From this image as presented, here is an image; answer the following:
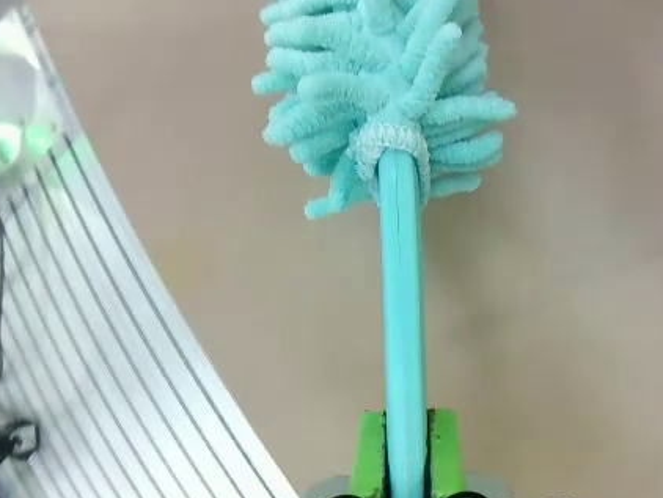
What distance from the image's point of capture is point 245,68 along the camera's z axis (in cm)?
39.2

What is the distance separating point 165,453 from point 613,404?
422 millimetres

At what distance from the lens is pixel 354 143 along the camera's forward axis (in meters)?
0.146

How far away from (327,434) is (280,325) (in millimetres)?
77

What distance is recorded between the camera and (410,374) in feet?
0.403

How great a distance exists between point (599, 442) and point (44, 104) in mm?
604

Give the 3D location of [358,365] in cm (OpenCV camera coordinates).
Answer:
(1.7, 7.2, 35.0)

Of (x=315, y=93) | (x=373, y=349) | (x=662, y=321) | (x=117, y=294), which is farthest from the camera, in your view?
(x=117, y=294)

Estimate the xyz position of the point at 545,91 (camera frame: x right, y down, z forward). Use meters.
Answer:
(0.123, -0.093, 0.310)

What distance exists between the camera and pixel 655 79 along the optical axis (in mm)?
283

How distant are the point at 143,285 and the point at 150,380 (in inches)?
3.72

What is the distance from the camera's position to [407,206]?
0.132 meters

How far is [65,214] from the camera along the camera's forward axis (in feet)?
1.897

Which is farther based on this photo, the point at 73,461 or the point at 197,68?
the point at 73,461

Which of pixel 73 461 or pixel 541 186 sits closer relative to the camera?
pixel 541 186

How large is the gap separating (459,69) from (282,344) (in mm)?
259

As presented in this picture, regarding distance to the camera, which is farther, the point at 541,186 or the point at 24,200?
the point at 24,200

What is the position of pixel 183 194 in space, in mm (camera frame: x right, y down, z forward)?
(-108, -41, 409)

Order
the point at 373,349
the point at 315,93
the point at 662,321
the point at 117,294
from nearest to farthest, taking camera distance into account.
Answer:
the point at 315,93, the point at 662,321, the point at 373,349, the point at 117,294

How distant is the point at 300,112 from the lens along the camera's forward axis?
0.146 meters

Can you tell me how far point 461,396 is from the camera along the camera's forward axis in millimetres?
323

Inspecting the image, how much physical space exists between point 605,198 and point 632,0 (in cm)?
12.4

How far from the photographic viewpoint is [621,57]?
0.291m
